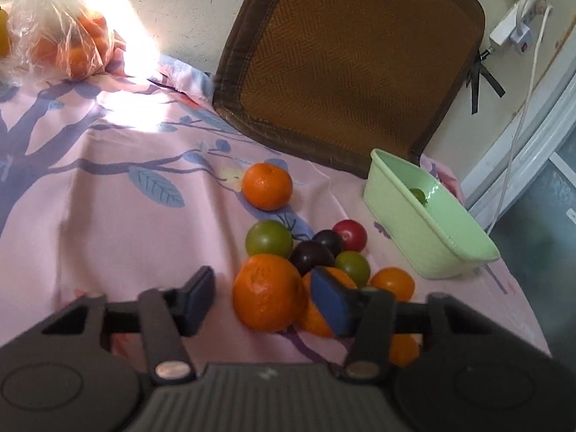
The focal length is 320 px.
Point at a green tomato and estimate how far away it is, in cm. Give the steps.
Position in the image: (268, 236)
Edges: (245, 237), (293, 239)
Apparent size = √((293 − 245)² + (239 − 237)²) = 48 px
True size ≈ 2.9 cm
Depth = focal length × true size / apparent size = 320 × 2.9 / 48 = 19.3 cm
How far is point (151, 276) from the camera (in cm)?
14.7
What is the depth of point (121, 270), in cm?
14.1
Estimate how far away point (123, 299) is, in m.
0.129
